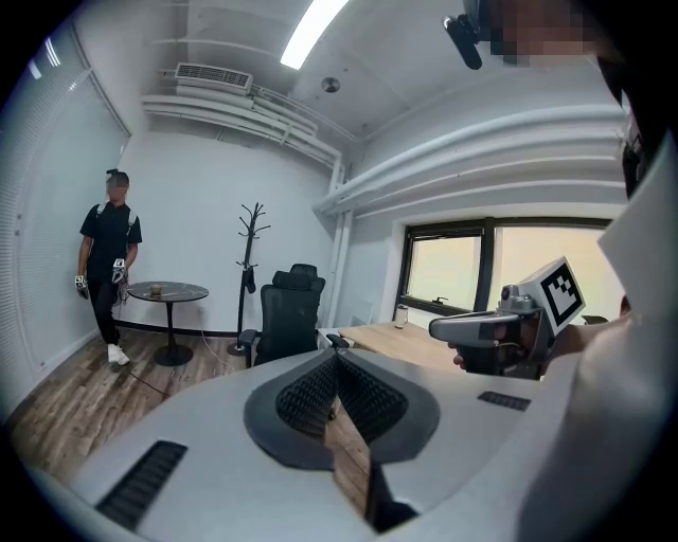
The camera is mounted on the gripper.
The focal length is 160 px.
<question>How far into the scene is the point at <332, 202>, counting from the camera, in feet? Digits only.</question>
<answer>7.0</answer>
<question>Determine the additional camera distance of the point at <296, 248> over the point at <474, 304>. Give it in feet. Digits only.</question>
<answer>3.8</answer>
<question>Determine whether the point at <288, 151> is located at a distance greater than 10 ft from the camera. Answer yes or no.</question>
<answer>No.</answer>
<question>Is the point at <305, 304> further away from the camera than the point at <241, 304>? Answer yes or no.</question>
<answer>No.</answer>
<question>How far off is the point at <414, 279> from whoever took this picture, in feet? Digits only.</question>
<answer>5.9</answer>
